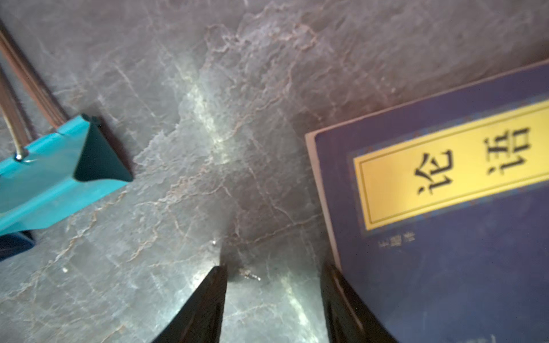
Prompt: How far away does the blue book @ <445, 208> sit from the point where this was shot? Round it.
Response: 8 cm.

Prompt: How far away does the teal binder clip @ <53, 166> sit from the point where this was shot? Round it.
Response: 8 cm.

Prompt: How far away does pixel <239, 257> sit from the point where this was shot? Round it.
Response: 10 cm.

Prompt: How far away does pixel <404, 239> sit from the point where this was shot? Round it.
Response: 8 cm.

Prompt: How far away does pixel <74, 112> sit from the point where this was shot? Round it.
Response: 9 cm.

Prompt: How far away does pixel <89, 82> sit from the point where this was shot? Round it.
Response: 9 cm.

